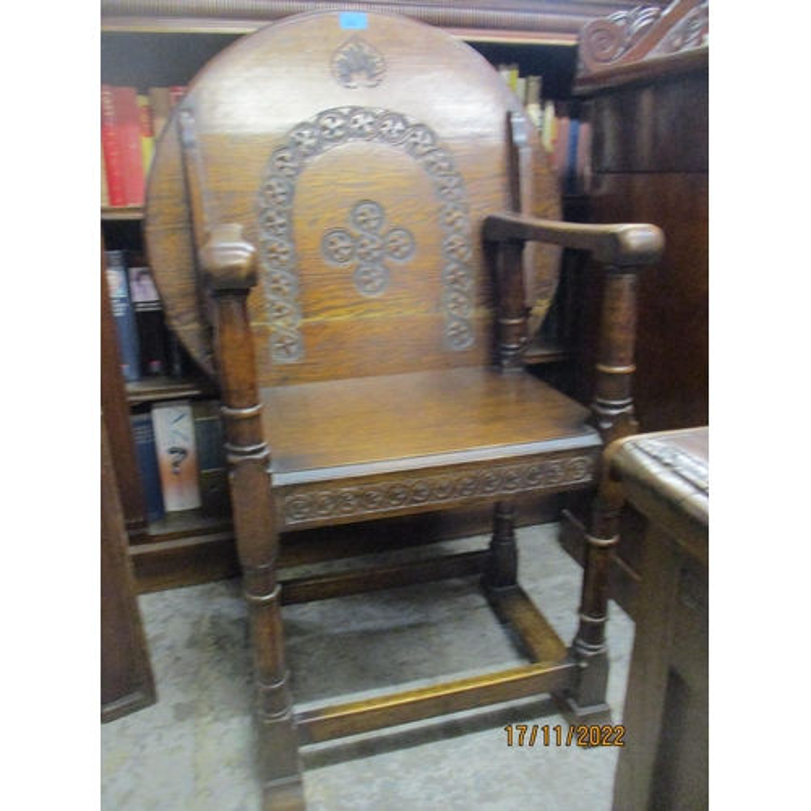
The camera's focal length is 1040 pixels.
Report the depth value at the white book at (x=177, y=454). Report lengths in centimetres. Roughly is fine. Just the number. 200
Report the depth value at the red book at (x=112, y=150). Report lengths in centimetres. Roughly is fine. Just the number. 183
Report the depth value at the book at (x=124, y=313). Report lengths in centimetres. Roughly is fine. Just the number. 191
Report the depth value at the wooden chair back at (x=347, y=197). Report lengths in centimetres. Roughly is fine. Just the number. 171
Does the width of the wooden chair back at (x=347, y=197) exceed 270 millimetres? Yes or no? Yes
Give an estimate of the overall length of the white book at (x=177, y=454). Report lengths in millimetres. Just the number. 205
